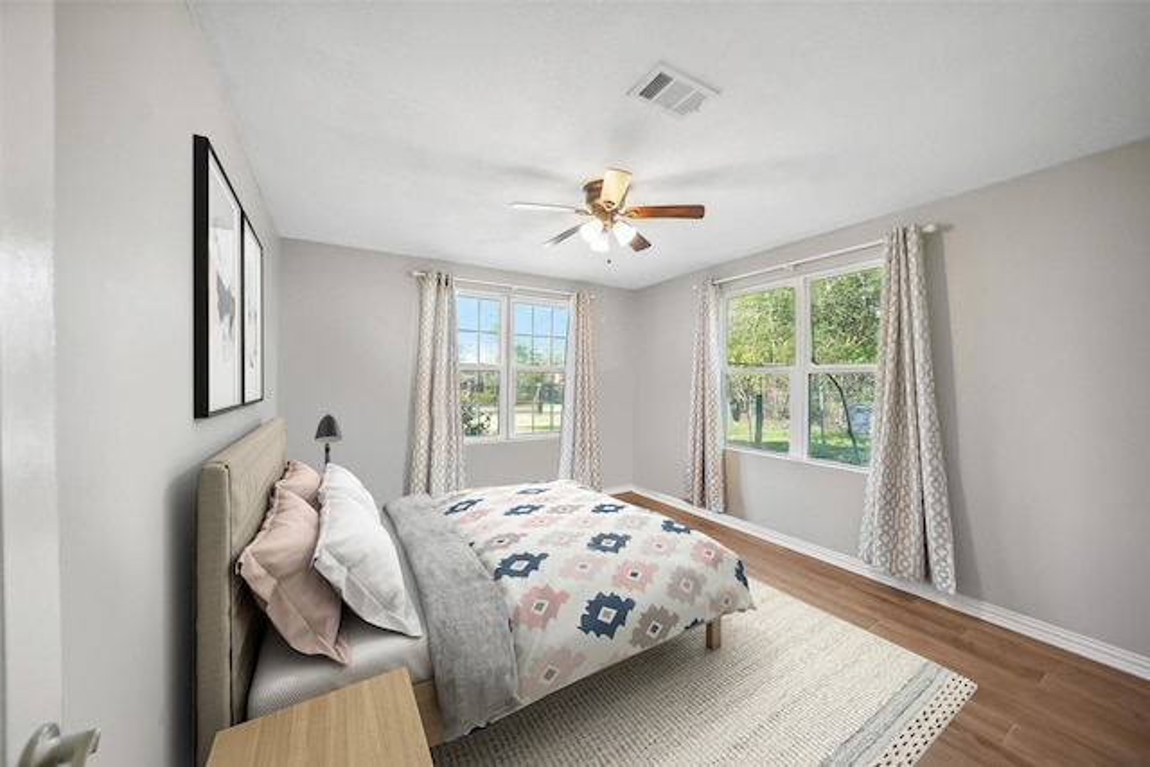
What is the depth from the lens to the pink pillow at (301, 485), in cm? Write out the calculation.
Opposite edges: (276, 483), (319, 506)
Actual size across the line of sight ~ 22.8 cm
Apparent size = sqrt((319 - 276)**2 + (506 - 483)**2) = 49 px
Focal length ~ 420 px
Depth = focal length * actual size / apparent size = 420 * 22.8 / 49 = 195.4 cm
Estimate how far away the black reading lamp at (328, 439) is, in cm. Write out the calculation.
Opposite edges: (329, 413), (325, 464)
Actual size across the line of sight ~ 33.5 cm
Apparent size = sqrt((329 - 325)**2 + (464 - 413)**2) = 51 px
Depth = focal length * actual size / apparent size = 420 * 33.5 / 51 = 275.9 cm
